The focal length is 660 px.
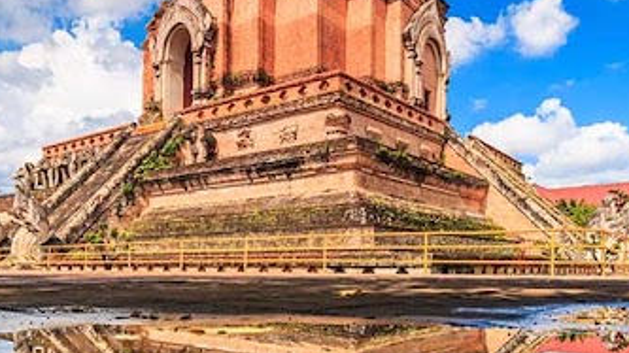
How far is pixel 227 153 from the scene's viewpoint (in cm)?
2116

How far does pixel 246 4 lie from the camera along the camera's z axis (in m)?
24.2

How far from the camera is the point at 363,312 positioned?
16.9 ft

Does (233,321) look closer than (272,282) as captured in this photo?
Yes

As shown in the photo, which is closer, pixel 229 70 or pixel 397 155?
pixel 397 155

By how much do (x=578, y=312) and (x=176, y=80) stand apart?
77.7ft

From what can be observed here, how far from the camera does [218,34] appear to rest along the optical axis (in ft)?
79.9

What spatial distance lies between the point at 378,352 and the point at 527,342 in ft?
3.12

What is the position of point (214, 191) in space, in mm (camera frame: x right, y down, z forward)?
(-2928, 445, 19087)

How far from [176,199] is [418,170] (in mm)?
7357

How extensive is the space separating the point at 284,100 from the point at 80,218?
6943 mm

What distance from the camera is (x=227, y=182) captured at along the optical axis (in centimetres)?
1874

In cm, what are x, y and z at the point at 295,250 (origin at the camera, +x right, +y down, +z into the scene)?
(-43, 166, 1470)

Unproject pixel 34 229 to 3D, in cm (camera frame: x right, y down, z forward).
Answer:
(-808, 153, 1881)

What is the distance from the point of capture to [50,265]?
18.1 meters

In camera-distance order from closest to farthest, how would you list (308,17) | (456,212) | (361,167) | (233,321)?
1. (233,321)
2. (361,167)
3. (456,212)
4. (308,17)

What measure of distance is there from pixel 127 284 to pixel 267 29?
1562 centimetres

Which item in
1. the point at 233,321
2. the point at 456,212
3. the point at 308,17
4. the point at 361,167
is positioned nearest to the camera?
the point at 233,321

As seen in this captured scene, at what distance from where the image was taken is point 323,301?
20.9ft

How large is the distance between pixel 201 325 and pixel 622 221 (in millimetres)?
19157

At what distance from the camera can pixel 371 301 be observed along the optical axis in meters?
6.40

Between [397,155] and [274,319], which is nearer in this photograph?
[274,319]

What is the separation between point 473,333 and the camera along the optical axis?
3806mm
